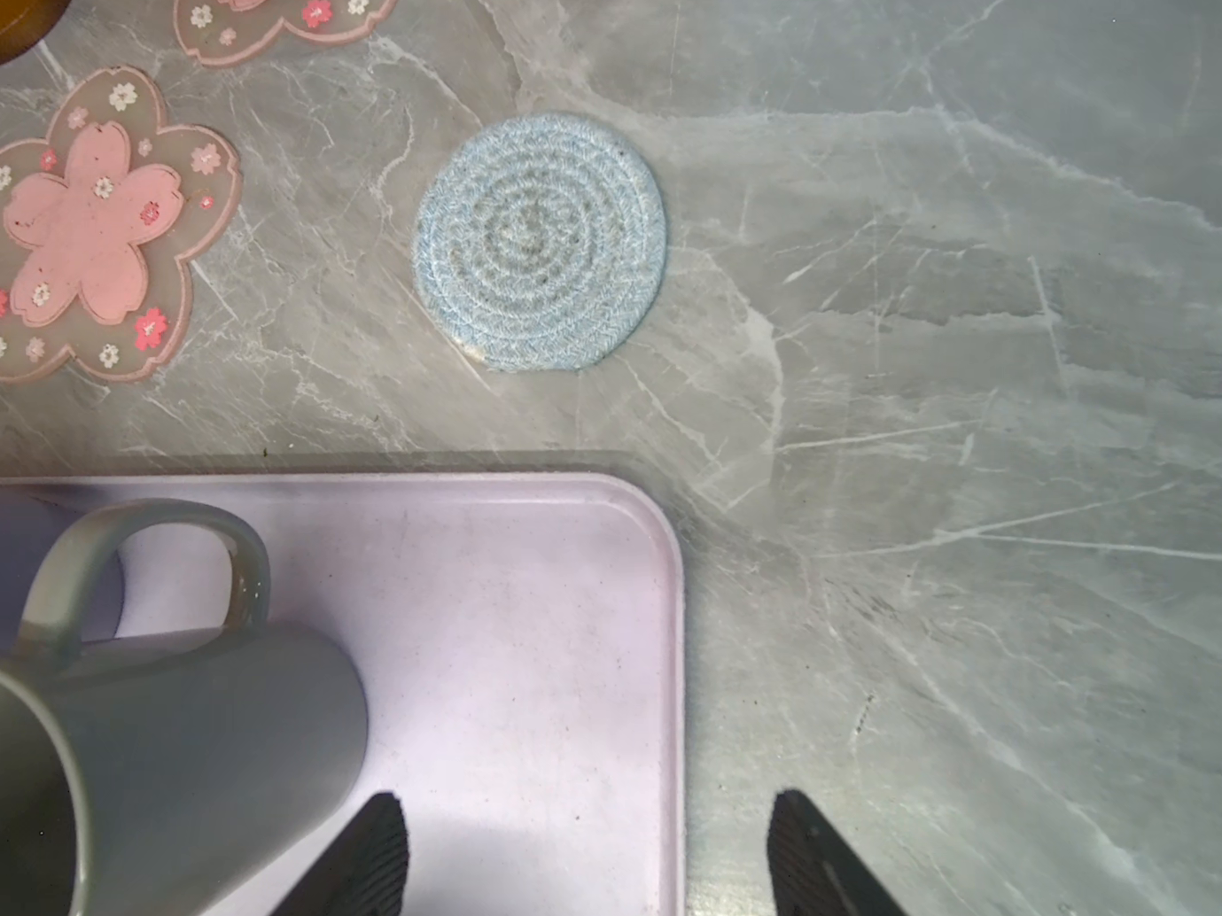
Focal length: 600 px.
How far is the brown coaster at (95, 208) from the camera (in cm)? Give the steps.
Physical span ≈ 15.0 cm
Opposite edges: (27, 380), (150, 80)
Span in pixels = √((150 − 27)² + (380 − 80)²) = 324 px
Depth = focal length × physical span / span in pixels = 600 × 15.0 / 324 = 27.8 cm
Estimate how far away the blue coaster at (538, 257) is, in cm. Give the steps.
Physical span ≈ 10.3 cm
Opposite edges: (540, 114), (540, 368)
Span in pixels = 368 − 114 = 254 px
Depth = focal length × physical span / span in pixels = 600 × 10.3 / 254 = 24.3 cm
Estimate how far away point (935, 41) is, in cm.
23.5
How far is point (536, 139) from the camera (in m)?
0.250
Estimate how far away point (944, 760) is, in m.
0.200
